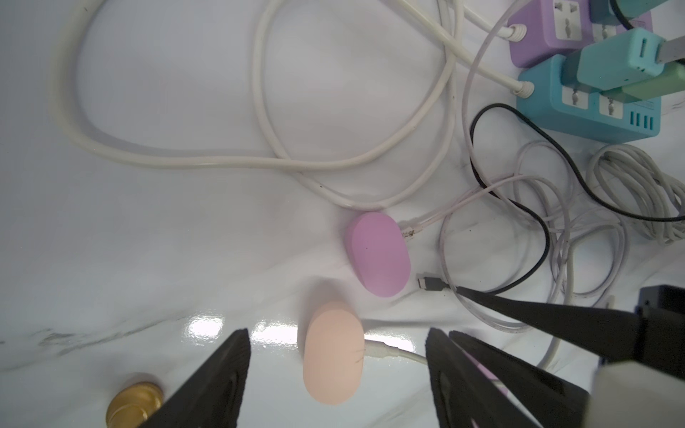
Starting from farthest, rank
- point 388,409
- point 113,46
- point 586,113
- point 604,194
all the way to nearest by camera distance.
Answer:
point 604,194 → point 586,113 → point 388,409 → point 113,46

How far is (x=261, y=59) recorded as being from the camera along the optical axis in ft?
0.573

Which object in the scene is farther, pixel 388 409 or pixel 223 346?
pixel 388 409

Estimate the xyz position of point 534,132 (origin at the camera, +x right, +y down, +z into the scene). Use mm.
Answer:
(199, -73, 244)

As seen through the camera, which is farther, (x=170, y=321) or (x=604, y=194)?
(x=604, y=194)

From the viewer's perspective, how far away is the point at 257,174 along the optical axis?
0.175 meters

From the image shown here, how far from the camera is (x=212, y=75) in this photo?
6.58 inches

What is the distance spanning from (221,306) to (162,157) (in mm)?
102

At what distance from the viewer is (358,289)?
194 mm

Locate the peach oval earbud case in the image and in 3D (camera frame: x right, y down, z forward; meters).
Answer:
(331,356), at (-0.005, 0.091, 0.159)

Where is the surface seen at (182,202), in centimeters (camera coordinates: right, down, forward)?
(-10.6, -0.4, 16.2)

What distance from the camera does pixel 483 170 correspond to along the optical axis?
22.2 cm

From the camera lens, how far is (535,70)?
0.224 m

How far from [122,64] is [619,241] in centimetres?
49.6

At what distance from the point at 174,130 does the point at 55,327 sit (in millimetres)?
132

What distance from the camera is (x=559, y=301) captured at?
24.9 centimetres

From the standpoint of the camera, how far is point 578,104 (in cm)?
21.9

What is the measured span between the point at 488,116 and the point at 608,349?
0.629 feet
